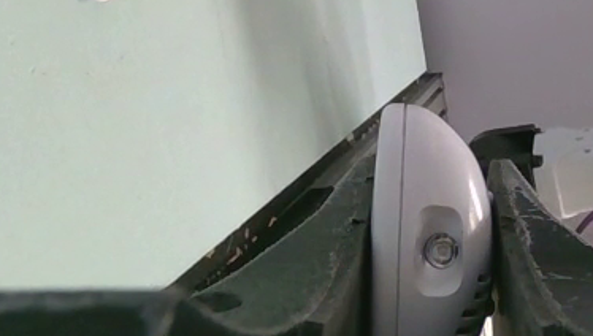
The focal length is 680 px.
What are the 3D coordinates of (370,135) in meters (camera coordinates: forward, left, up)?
(0.626, -0.068, 0.030)

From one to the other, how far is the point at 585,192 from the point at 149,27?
0.330 meters

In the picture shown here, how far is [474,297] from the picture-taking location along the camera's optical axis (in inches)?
3.96

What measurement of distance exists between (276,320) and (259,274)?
0.70 inches

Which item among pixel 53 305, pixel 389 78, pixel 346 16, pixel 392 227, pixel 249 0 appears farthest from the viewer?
pixel 389 78

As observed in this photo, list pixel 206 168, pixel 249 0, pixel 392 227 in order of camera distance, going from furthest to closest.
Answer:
pixel 249 0
pixel 206 168
pixel 392 227

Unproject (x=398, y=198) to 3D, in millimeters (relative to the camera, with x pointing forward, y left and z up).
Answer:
(102, -15, -5)

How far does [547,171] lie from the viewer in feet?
1.602

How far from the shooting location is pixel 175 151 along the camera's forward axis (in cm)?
36.1

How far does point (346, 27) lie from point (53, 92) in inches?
12.75

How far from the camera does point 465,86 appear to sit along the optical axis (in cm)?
82.1

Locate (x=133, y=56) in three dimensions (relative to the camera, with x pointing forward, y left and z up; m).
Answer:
(0.335, 0.073, 0.053)

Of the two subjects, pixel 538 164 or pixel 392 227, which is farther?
pixel 538 164

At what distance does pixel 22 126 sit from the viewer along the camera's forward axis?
0.280m

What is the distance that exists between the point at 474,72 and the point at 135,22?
55.7cm

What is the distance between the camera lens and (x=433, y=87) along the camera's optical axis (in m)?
0.796

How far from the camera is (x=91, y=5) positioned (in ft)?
1.021

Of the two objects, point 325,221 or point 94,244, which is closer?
point 325,221

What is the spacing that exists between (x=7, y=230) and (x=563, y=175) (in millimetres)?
367

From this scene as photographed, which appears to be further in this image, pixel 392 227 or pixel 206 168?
pixel 206 168

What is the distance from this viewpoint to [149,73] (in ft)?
1.133

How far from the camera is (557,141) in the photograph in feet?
1.647

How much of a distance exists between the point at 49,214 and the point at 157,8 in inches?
4.55
